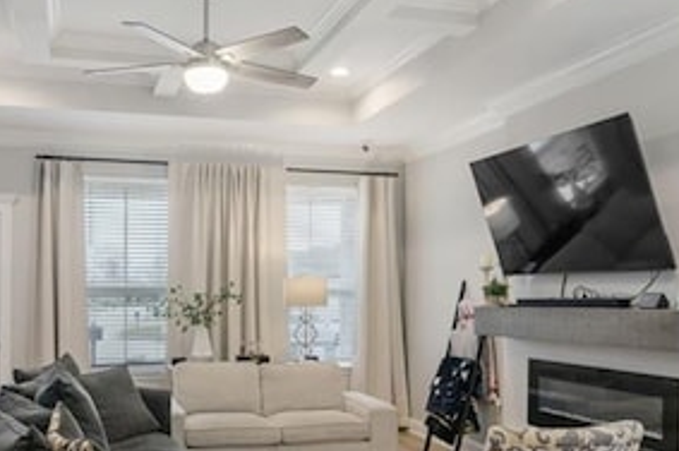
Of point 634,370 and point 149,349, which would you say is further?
point 149,349

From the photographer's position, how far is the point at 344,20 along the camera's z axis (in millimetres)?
4393

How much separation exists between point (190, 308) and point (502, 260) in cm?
265

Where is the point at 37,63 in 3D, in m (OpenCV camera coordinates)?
(-2.11, -1.12, 4.84)

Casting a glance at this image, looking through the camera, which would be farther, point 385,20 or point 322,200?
point 322,200

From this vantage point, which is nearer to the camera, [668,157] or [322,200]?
[668,157]

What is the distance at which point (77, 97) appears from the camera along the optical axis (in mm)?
5464

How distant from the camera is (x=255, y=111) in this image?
6.02 meters

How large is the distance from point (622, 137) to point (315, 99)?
2.79 meters

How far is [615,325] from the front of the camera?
415 cm

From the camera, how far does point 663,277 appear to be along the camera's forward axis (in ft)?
13.7

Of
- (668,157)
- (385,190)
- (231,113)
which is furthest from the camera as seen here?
(385,190)

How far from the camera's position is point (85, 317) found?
596 cm

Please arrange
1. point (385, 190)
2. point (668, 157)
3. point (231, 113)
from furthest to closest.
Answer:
point (385, 190) > point (231, 113) > point (668, 157)

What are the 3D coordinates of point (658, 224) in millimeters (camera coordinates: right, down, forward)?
(1658, 15, 4059)

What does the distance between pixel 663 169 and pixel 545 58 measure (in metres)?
0.97

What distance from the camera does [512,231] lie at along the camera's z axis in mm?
5091

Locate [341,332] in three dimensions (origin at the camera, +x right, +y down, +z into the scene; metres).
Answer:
(0.00, 1.08, 7.09)

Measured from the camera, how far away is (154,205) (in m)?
6.46

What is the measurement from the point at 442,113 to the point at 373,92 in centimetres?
59

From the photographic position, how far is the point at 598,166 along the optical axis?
429cm

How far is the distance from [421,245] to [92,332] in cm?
316

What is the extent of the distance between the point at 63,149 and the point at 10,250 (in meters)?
1.01
